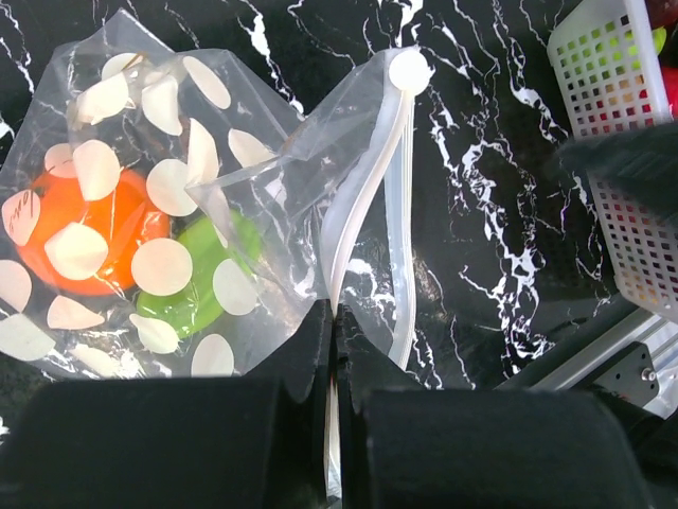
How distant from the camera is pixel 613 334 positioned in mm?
432

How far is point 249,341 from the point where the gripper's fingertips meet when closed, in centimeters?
13.0

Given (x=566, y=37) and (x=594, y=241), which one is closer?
(x=566, y=37)

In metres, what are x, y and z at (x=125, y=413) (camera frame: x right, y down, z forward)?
(-0.017, 0.012, 0.033)

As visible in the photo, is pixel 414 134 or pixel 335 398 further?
pixel 414 134

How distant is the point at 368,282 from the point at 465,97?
0.180 metres

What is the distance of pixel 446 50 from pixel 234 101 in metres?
0.182

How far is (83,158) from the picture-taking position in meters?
0.241

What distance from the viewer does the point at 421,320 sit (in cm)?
35.7

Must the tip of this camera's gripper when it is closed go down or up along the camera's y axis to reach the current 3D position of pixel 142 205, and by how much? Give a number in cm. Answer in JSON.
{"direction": "up", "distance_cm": 5.2}

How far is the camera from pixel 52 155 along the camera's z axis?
0.251 metres

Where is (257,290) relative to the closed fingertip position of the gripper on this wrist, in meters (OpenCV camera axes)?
(-0.050, 0.001, 0.112)

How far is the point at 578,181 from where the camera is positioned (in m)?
0.399

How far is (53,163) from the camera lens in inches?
9.79

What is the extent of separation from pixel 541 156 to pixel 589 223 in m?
0.090

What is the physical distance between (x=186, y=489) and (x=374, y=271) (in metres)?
0.295

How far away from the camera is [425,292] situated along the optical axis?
14.01 inches

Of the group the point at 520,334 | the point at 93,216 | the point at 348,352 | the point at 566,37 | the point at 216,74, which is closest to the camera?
the point at 348,352

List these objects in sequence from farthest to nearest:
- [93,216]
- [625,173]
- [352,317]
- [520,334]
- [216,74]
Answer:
1. [520,334]
2. [216,74]
3. [93,216]
4. [625,173]
5. [352,317]

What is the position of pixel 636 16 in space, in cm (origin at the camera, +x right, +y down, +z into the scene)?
(19.0, -15.5, 26.3)

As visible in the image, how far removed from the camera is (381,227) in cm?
32.2

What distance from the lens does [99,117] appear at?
0.251 metres

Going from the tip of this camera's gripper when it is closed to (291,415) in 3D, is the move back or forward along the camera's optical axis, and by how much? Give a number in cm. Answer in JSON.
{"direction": "back", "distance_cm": 10.6}

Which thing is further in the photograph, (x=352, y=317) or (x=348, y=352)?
(x=352, y=317)

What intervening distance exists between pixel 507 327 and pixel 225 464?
398 mm

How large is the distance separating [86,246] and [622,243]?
43.7 cm

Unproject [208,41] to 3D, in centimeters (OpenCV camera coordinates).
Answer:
(-9.1, -14.9, 28.2)
